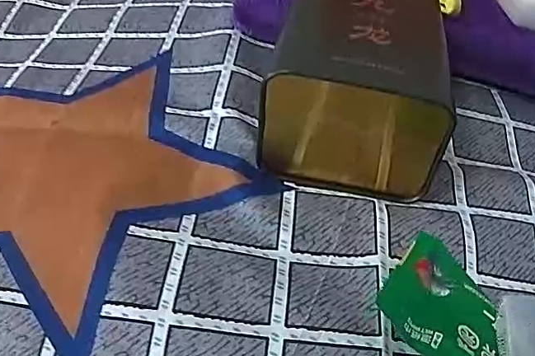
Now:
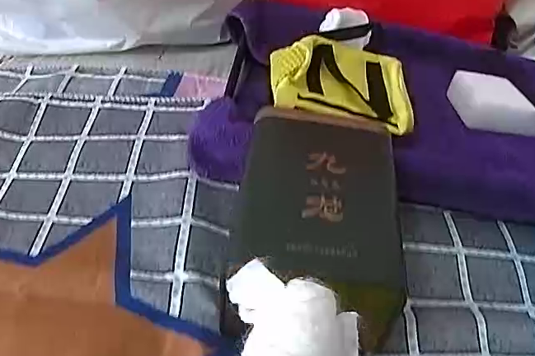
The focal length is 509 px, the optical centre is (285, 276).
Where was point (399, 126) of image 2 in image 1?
[446, 6]
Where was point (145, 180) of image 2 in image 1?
[187, 38]
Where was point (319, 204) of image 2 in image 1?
[367, 31]
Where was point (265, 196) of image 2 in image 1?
[310, 22]
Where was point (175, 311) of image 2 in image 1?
[210, 143]
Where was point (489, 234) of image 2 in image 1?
out of view
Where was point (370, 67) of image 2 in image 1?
out of view
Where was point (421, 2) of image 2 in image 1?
out of view
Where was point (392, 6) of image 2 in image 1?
out of view
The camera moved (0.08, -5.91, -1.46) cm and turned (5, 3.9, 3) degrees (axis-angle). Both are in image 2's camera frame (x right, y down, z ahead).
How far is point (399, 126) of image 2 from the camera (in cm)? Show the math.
Same point in image 1: (446, 6)
Lens distortion: too large to triangulate
Depth by eye ~ 34.0 cm
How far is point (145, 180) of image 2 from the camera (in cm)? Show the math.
Same point in image 1: (187, 38)
Lens distortion: too large to triangulate
Depth by eye ~ 31.1 cm
